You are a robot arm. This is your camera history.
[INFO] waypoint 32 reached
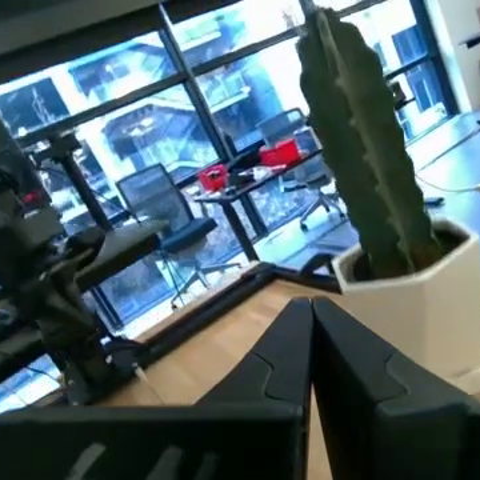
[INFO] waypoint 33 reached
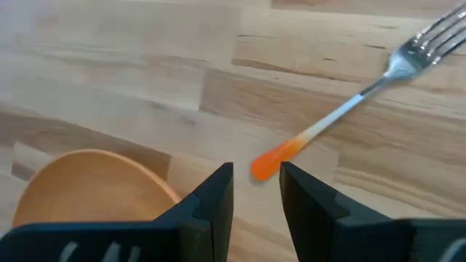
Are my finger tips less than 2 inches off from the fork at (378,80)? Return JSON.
{"result": false}
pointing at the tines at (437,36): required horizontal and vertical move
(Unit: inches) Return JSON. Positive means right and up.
{"right_in": 4.7, "up_in": 2.4}
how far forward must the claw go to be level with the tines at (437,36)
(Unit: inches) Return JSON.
{"result_in": 2.7}
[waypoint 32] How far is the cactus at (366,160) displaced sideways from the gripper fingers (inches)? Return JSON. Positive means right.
{"right_in": 2.7}
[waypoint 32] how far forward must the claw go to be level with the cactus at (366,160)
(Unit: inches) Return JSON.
{"result_in": 10.4}
